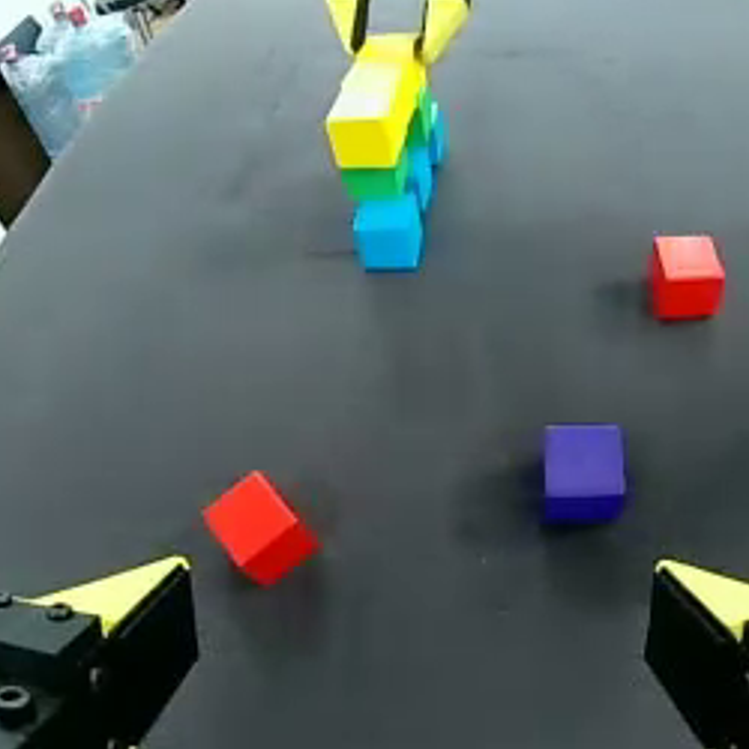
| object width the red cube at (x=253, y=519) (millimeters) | 40 |
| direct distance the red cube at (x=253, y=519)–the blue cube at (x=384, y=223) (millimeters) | 166 |
